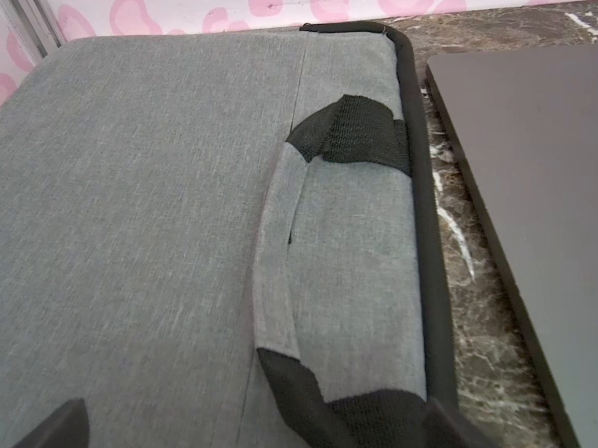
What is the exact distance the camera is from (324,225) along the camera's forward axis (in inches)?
6.92

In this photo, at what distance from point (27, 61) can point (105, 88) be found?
9.02 inches

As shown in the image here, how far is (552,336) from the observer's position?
163mm

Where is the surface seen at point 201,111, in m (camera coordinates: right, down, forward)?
(-0.066, -0.070, 0.223)

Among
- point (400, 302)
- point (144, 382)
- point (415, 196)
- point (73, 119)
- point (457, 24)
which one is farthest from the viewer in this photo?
point (457, 24)

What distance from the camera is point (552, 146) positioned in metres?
0.23

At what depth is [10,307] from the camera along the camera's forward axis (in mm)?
147

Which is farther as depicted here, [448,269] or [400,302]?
[448,269]

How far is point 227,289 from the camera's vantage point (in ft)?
0.50

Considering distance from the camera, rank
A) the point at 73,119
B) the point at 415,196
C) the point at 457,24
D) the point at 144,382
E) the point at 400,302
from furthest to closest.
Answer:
1. the point at 457,24
2. the point at 73,119
3. the point at 415,196
4. the point at 400,302
5. the point at 144,382

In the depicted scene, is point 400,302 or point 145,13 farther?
point 145,13

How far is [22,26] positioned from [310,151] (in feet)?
1.27

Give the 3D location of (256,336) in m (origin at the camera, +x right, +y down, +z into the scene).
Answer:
(-0.016, 0.037, 0.123)

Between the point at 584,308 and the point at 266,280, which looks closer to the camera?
the point at 266,280

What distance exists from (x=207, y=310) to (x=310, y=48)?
195 millimetres

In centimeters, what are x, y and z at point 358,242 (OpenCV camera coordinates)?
(2.7, 0.8, 17.0)

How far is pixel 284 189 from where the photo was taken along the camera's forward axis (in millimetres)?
170

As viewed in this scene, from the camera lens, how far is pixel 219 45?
26.5 centimetres

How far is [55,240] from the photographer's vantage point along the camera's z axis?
0.17 m

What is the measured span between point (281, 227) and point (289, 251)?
0.036 feet

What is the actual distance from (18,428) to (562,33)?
1.452ft

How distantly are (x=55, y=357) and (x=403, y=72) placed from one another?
0.25m

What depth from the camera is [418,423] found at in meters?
0.12
